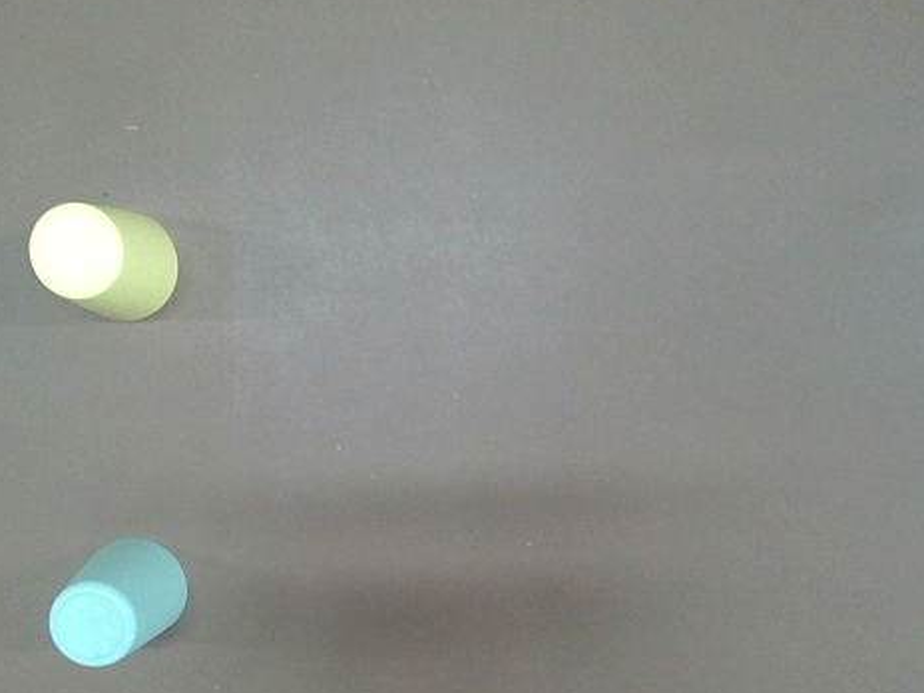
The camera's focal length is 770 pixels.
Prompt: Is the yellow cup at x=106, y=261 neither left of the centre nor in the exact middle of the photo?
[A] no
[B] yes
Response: A

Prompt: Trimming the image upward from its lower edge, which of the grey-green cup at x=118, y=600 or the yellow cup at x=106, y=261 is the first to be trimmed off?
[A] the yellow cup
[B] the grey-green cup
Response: B

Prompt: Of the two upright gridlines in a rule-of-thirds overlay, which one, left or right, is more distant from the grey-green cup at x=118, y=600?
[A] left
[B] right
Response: B

